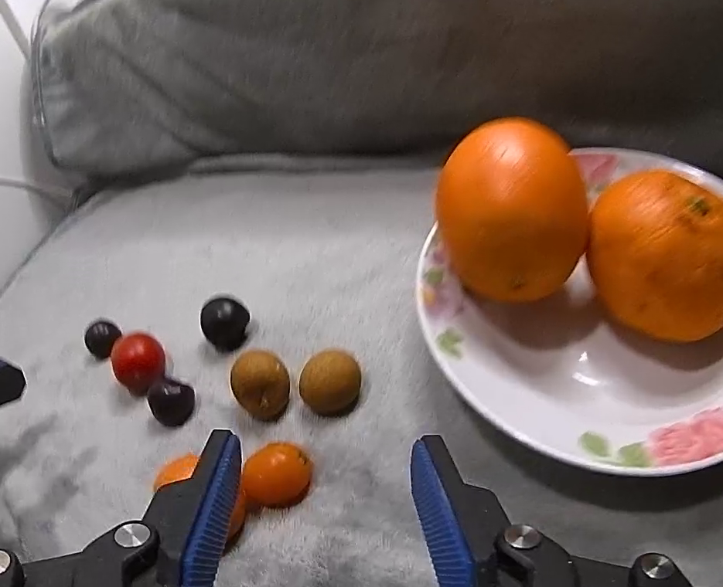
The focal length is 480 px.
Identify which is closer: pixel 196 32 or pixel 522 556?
pixel 522 556

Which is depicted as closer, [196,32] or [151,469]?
[151,469]

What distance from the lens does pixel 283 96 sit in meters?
0.319

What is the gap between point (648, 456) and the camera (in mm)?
124

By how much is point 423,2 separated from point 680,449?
0.809 feet

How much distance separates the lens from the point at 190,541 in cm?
7.3

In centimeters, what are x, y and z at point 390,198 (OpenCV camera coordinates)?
(1.9, -6.1, 30.4)

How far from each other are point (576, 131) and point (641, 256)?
0.142 metres

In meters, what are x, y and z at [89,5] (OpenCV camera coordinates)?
(-0.252, -0.285, 0.341)

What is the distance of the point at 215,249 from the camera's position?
320mm

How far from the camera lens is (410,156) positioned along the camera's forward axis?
0.329 m

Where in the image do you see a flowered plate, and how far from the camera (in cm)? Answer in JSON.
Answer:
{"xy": [697, 432], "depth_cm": 12.6}

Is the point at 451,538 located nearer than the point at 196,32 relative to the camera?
Yes

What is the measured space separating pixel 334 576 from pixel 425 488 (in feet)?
0.234

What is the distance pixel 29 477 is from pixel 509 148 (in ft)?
0.973

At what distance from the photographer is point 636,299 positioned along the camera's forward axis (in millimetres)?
157

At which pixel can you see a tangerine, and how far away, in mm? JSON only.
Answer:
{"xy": [277, 473], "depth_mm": 170}

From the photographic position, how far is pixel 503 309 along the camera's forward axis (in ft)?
0.668

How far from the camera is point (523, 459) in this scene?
0.162 m
